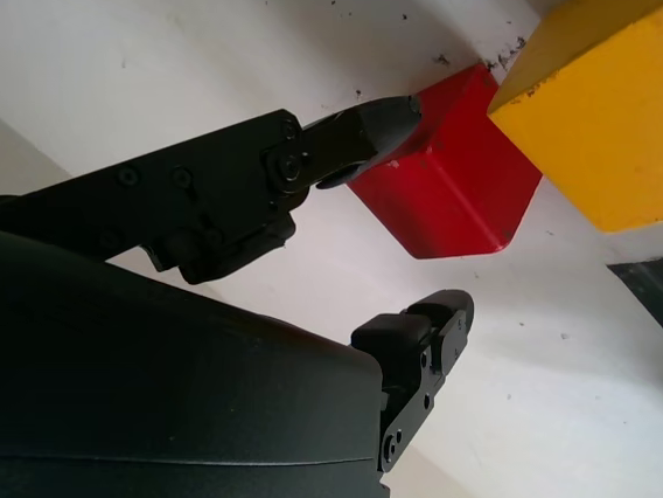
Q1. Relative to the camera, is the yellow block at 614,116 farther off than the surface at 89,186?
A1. Yes

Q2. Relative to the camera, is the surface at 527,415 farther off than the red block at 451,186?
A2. Yes

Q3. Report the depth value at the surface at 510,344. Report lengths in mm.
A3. Roughly 307mm

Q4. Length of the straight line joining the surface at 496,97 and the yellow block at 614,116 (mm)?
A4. Roughly 30mm

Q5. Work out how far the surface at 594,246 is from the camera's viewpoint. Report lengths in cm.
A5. Roughly 19.7cm

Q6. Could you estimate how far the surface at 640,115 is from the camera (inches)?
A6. Roughly 3.7in

